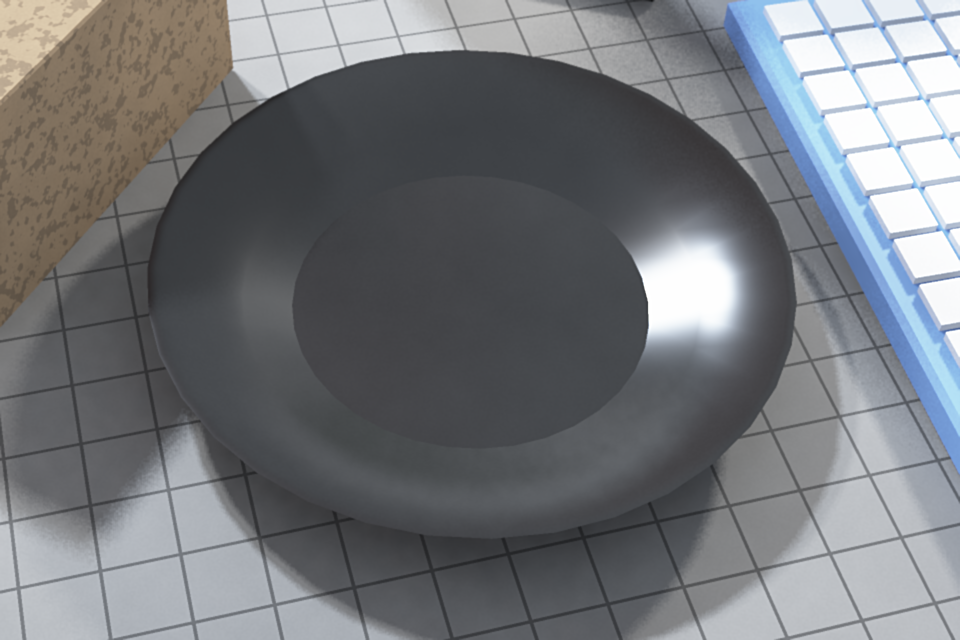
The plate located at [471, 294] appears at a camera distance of 50.8 cm.
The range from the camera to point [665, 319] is 50.2 cm.
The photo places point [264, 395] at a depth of 46.9 cm.
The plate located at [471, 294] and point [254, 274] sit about 6.6 cm from each other.
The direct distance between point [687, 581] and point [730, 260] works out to 10.7 cm.
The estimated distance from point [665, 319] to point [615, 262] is 2.8 cm.
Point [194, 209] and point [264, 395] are 7.0 cm apart.
